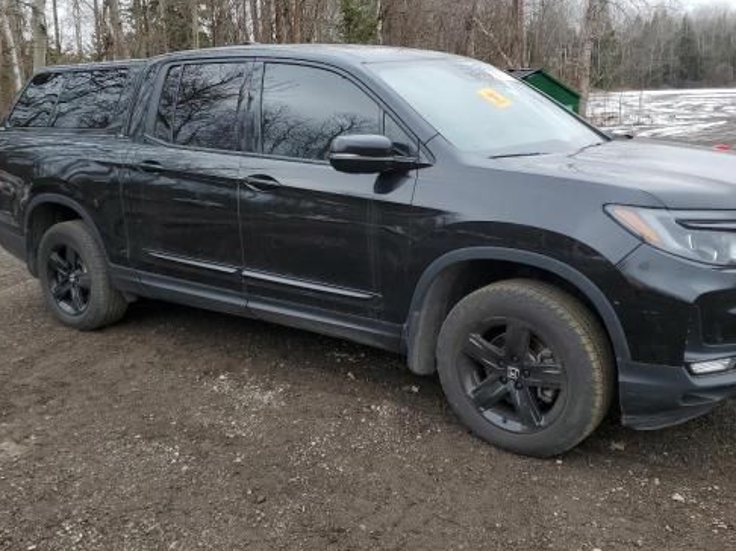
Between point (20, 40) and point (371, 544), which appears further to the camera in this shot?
point (20, 40)

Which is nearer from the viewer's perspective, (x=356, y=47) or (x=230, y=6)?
(x=356, y=47)

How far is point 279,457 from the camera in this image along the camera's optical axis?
331 cm

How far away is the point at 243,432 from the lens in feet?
11.7

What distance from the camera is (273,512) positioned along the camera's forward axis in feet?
9.52

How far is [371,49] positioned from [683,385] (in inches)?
94.7

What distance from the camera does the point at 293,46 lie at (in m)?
4.09

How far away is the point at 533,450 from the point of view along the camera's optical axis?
3.16 meters

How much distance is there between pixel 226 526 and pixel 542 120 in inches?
104

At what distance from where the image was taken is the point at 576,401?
2.99 metres

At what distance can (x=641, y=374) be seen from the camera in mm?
2866

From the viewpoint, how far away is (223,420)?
12.2 feet

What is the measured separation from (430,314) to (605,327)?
2.68 ft

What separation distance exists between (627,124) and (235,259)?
22283 mm

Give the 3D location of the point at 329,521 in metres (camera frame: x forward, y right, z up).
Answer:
(2.83, -0.15, -0.94)

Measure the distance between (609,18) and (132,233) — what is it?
21.2 meters

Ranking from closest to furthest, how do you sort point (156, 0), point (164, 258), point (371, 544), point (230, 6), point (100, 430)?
point (371, 544) → point (100, 430) → point (164, 258) → point (230, 6) → point (156, 0)

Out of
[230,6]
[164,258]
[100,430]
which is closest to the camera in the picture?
[100,430]

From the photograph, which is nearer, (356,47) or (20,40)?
(356,47)

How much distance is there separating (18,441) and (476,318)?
2272mm

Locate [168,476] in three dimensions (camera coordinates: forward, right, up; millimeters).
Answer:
(3200, -857, -864)

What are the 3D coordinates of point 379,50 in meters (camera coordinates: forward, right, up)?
(3.98, 0.06, 1.24)

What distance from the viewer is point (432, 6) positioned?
2230 cm
